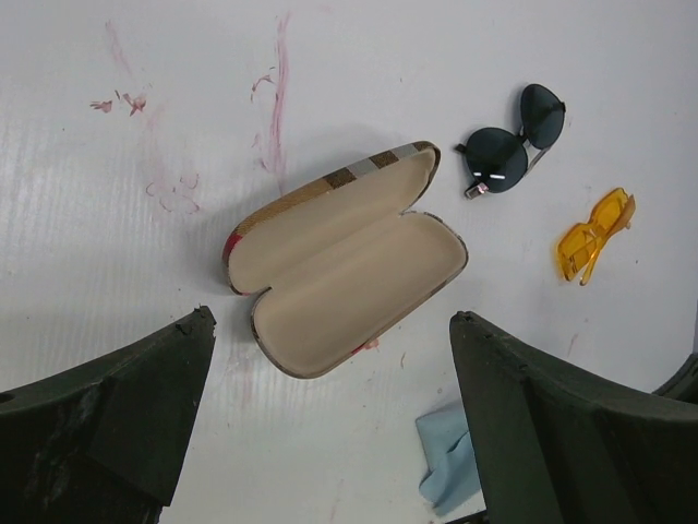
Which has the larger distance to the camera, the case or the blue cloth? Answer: the blue cloth
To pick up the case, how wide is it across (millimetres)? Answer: roughly 98 millimetres
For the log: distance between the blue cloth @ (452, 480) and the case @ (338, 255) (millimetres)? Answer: roughly 226 millimetres
